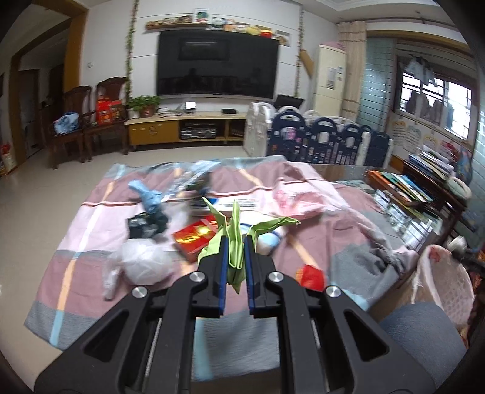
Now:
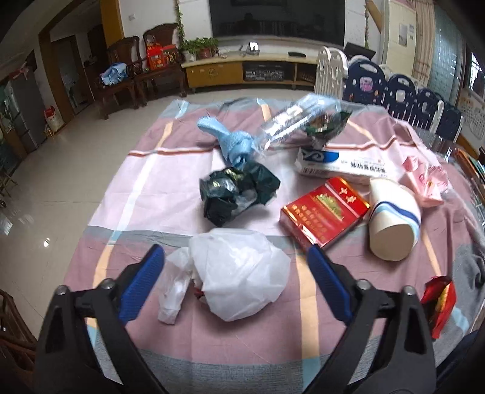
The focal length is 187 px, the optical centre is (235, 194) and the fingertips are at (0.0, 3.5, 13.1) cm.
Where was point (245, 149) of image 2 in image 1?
[155, 202]
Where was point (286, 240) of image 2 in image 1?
[177, 253]
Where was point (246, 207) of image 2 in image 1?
[151, 233]
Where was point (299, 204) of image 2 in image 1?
[182, 231]
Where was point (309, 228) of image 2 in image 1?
[185, 244]
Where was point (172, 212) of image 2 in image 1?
[112, 240]
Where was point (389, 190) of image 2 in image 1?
[247, 216]
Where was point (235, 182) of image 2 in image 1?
[145, 219]
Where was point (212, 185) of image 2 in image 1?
[131, 220]
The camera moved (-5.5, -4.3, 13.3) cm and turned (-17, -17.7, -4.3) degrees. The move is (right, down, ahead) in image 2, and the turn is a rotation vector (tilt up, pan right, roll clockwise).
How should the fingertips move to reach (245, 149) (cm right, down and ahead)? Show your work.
In image 1: (155, 202)
Lens distortion: too large to triangulate
Depth ~ 22.8 cm
Right of the camera = (x - centre x) * depth / focal length = (245 - 235) * 22.8 / 187 = 1.2 cm
Down from the camera = (y - centre y) * depth / focal length = (149 - 194) * 22.8 / 187 = -5.5 cm
From the fingertips = (right, down, depth) - fingertips = (1.2, -5.5, 22.8) - (0.0, 3.5, 13.1) = (1.2, -9.0, 9.7) cm
Between the fingers? no
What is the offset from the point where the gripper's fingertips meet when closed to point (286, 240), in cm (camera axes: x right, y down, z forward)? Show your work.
In image 1: (177, 253)
Lens distortion: too large to triangulate
Depth ~ 17.1 cm
Right of the camera ~ 4.9 cm
Down from the camera ~ 4.4 cm
From the fingertips = (right, down, depth) - fingertips = (4.9, 4.4, 17.1) - (0.0, 3.5, 13.1) = (4.9, 0.9, 4.0) cm
Between the fingers? no
